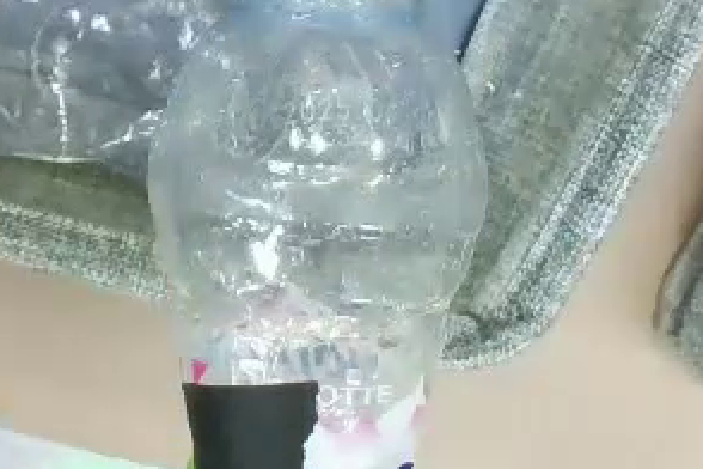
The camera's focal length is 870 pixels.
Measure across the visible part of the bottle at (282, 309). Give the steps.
True size ≈ 3.7 cm
Endpoints: (181, 323), (458, 286)
Apparent size = √((458 − 181)² + (323 − 286)²) = 279 px
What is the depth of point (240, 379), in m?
0.110
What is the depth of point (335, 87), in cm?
10.5
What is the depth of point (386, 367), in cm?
10.9
